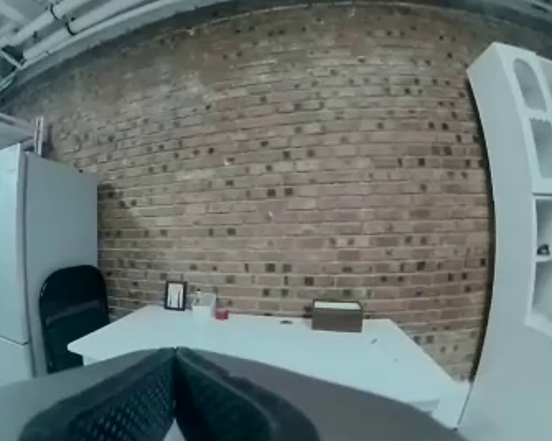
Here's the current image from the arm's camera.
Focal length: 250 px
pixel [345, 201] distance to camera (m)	1.19
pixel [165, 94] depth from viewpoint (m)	1.21
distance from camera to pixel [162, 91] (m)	1.21
